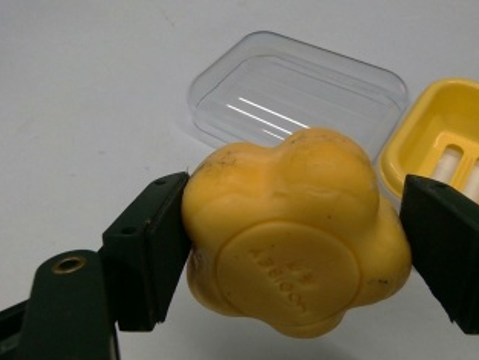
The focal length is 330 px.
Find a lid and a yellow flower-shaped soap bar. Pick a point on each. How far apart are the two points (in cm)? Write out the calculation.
Lid: at (280, 88), depth ≈ 24.5 cm
Yellow flower-shaped soap bar: at (300, 256), depth ≈ 7.6 cm
Offset across the image ≈ 8.7 cm
Depth offset = 24.5 - 7.6 = 16.9 cm
Straight-line distance = √(offset across the image² + depth offset²) = √(8.7² + 16.9²) = 19.0 cm
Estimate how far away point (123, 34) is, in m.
0.30
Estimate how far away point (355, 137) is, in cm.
21.4
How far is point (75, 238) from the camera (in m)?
0.18
